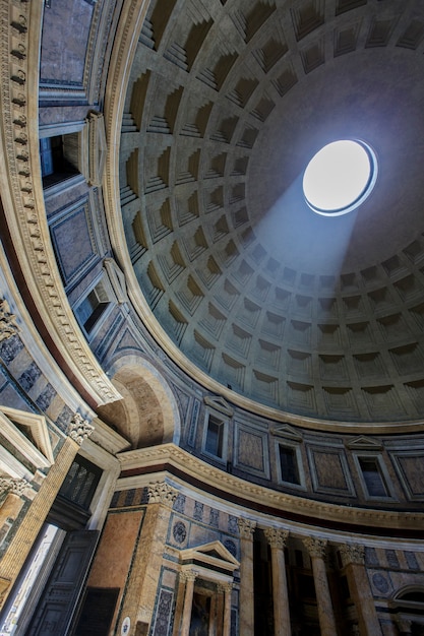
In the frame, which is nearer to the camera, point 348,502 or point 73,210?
point 73,210

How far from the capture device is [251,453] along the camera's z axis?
15.1 metres

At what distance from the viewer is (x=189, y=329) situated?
1675cm

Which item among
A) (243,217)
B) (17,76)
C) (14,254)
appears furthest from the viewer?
(243,217)

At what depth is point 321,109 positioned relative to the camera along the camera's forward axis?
16281mm

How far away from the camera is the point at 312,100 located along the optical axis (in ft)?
51.9

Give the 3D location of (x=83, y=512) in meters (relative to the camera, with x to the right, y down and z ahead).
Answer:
(-4.44, 6.75, 11.62)

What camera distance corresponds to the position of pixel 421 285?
751 inches

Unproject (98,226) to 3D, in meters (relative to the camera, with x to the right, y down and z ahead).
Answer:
(-3.47, -2.81, 10.23)

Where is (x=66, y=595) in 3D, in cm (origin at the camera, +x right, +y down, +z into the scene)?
(-437, 836, 1008)

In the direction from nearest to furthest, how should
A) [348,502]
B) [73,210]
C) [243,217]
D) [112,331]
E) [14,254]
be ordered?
[14,254], [73,210], [112,331], [348,502], [243,217]

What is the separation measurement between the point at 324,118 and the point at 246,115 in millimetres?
4510

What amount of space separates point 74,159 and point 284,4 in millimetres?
10480

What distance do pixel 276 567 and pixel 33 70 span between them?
51.2 feet

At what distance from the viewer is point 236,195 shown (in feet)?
57.8

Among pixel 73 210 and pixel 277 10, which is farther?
pixel 277 10

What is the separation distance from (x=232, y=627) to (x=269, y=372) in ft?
37.0

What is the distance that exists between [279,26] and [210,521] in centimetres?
1867

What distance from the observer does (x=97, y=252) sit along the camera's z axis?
10.3 m

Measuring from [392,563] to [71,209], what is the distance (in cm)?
1659

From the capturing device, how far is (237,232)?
59.9 ft

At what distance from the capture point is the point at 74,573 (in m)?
10.4

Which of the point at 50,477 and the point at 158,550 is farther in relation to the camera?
the point at 158,550
